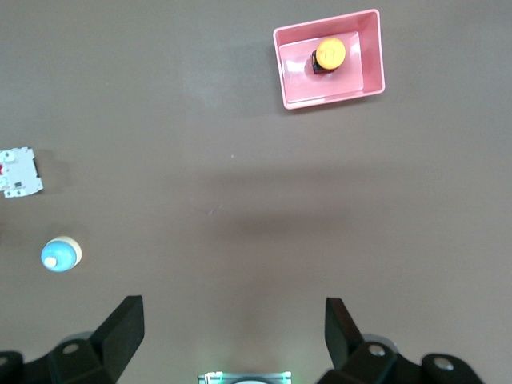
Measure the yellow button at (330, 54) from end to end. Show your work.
Physical size ~ 4.1 cm
Endpoints: (330, 38), (330, 70)
Size in the image = 70 - 38 = 32 px
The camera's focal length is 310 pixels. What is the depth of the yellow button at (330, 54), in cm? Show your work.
Distance from the camera = focal length * physical size / size in the image = 310 * 4.1 / 32 = 39.7 cm
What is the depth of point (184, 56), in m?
0.494
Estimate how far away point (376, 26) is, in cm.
41.7
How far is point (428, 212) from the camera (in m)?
0.547
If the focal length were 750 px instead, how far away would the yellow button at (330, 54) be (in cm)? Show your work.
Distance from the camera = focal length * physical size / size in the image = 750 * 4.1 / 32 = 96.1 cm
